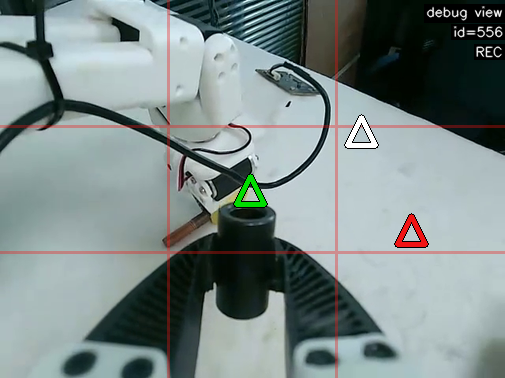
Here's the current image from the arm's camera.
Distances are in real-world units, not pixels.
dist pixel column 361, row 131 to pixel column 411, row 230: 15 centimeters
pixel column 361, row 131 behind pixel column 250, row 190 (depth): 7 centimeters
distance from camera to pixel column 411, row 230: 32 centimeters
